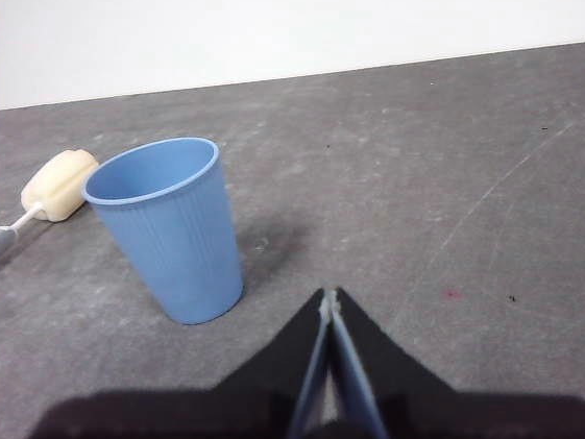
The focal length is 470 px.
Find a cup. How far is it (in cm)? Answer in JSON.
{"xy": [159, 195], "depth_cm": 24.5}
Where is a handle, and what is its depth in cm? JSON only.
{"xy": [3, 237], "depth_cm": 42.6}
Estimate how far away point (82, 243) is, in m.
0.43
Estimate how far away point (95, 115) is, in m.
0.78
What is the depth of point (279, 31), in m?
0.75
